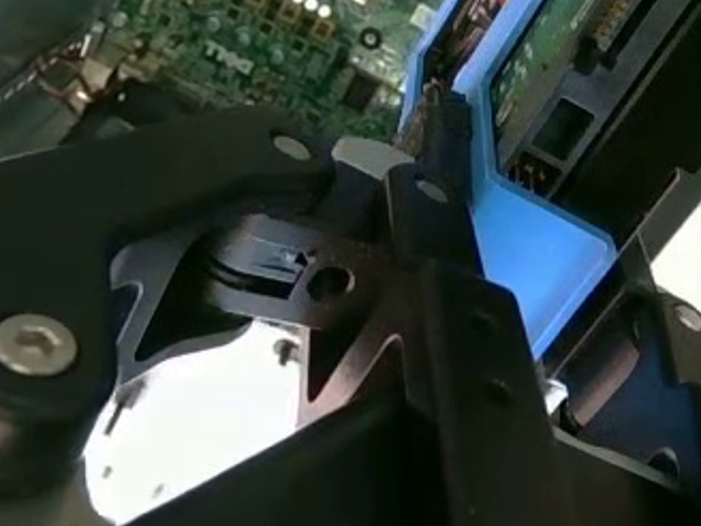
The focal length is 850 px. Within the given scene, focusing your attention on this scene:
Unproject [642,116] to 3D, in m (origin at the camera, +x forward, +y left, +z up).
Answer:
(0.127, -0.046, 0.023)

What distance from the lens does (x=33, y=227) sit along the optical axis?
8.1 cm

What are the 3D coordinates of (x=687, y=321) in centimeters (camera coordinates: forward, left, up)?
(11.9, -4.9, -0.9)

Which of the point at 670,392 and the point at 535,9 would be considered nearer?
the point at 670,392

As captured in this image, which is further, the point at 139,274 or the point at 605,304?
the point at 605,304

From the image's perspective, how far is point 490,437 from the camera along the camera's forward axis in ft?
0.248

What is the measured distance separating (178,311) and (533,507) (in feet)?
0.167

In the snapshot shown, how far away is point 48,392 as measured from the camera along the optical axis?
0.223ft

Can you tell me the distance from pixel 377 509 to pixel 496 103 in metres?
0.096

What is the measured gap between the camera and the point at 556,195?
13.5cm

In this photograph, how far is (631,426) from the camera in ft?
0.363

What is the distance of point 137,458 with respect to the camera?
63.3 cm

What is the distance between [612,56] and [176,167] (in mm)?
69

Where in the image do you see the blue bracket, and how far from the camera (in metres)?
[522, 253], 0.127 metres

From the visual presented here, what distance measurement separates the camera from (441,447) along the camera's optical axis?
7.3cm

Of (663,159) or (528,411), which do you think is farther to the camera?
(663,159)

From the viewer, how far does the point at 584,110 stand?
129 mm

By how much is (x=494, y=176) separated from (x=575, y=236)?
15mm
